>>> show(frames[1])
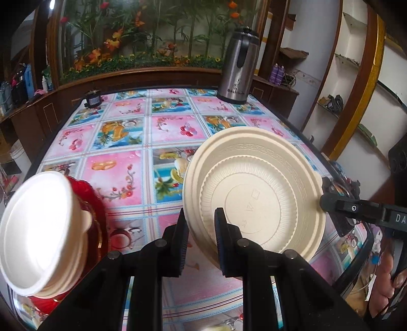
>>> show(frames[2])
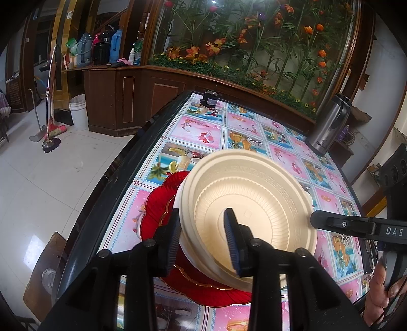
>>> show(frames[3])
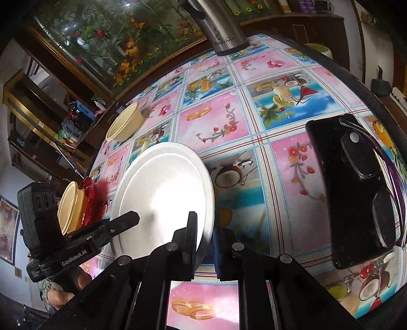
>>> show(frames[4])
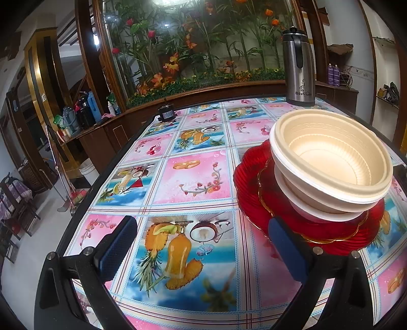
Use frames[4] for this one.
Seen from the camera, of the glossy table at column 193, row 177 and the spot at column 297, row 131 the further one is the glossy table at column 193, row 177.
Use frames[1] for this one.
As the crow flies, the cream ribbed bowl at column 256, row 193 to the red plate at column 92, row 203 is 206 millimeters.
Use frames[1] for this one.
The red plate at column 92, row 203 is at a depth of 166 millimeters.
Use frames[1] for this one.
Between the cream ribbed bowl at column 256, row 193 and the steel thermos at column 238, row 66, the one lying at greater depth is the steel thermos.
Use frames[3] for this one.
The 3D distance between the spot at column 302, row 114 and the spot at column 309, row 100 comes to 35 millimeters.
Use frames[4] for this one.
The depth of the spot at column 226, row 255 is 149 millimeters.
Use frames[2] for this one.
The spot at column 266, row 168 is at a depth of 174 millimeters.
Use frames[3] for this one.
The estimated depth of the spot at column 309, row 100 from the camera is 165 millimeters.
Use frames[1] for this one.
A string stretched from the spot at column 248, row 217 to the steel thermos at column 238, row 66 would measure 497 millimeters.
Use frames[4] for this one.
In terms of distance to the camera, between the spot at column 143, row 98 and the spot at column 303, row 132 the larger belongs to the spot at column 143, row 98.
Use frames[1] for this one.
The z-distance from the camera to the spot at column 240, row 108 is 535 millimeters.
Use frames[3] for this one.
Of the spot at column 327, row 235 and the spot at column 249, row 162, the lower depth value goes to the spot at column 327, row 235.
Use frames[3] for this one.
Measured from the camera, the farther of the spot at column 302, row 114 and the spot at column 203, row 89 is the spot at column 203, row 89.
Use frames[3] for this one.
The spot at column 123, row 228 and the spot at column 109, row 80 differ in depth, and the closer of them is the spot at column 123, row 228.
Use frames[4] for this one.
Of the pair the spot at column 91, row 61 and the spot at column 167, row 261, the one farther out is the spot at column 91, row 61.
